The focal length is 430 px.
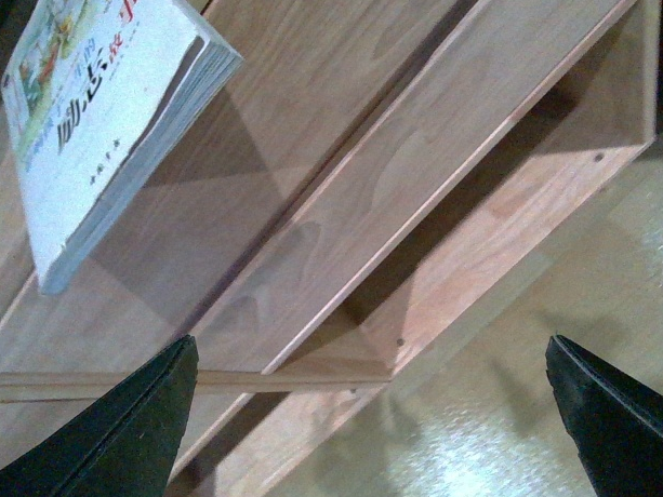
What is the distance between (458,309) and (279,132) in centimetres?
56.7

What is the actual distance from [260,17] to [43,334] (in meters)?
0.26

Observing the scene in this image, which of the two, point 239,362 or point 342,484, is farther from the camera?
point 342,484

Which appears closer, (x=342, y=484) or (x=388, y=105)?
(x=388, y=105)

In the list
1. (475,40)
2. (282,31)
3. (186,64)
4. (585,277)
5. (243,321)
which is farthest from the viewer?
(585,277)

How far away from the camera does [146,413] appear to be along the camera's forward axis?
77mm

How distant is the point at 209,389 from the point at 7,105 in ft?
1.07

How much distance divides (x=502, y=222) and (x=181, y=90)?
675 mm

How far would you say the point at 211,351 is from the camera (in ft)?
1.44

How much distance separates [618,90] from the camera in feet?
1.92

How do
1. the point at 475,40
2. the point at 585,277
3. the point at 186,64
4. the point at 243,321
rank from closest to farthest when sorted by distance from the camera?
the point at 186,64
the point at 475,40
the point at 243,321
the point at 585,277

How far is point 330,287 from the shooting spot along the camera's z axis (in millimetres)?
472

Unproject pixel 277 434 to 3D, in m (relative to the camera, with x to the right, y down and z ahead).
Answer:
(-0.118, 0.407, 0.931)

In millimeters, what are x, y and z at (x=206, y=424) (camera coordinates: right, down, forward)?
(-160, 224, 544)

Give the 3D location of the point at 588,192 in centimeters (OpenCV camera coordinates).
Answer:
(40.9, -8.8, 67.7)

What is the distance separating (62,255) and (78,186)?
1.28 inches

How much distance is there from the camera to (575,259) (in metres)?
0.70

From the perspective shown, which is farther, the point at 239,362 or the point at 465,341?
the point at 465,341

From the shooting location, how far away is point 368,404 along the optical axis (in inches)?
32.83

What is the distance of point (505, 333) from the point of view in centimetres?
72.7

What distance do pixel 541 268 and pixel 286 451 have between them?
63.0 centimetres

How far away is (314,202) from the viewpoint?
360 millimetres

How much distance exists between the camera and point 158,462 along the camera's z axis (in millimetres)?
83
